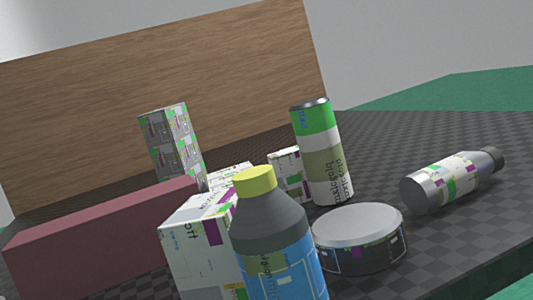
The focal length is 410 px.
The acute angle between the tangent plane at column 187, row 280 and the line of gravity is 0°.
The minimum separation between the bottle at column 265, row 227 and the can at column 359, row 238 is 31 millimetres.
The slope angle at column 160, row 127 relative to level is 90°.
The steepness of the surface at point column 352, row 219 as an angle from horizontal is 0°.
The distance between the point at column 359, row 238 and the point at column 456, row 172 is 153 millimetres.
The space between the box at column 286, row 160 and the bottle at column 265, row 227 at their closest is 219 millimetres.
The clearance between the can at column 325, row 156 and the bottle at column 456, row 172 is 81 millimetres.
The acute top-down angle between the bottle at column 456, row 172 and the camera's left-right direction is 23°.
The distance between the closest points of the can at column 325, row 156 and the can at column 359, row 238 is 89 millimetres.
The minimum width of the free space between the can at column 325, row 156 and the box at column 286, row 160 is 4 millimetres.
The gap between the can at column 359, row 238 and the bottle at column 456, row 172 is 43 millimetres.
